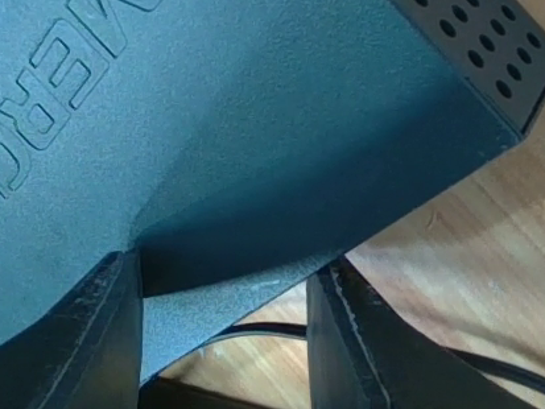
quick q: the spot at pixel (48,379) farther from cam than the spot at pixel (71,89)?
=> No
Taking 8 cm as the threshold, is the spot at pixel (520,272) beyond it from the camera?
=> Yes
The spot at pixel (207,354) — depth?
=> Roughly 20 cm
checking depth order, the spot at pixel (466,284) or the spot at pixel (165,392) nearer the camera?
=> The spot at pixel (466,284)
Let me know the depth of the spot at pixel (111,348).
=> Roughly 12 cm
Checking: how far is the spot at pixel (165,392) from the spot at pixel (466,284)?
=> Roughly 9 cm
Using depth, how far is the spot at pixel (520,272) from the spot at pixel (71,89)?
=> Roughly 8 cm
